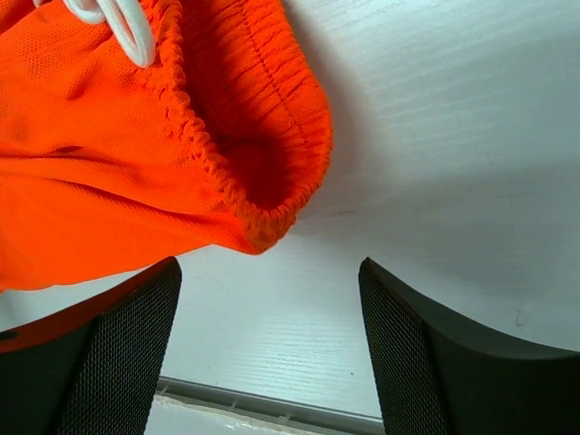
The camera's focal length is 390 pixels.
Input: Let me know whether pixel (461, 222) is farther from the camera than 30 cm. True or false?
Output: false
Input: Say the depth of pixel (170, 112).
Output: It's roughly 15.0 cm from the lens.
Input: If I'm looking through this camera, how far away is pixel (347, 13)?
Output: Its depth is about 14.2 cm.
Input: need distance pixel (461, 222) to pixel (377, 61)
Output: About 7.4 cm apart.
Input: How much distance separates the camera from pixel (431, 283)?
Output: The depth is 18.7 cm.
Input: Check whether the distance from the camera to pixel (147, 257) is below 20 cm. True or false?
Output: false
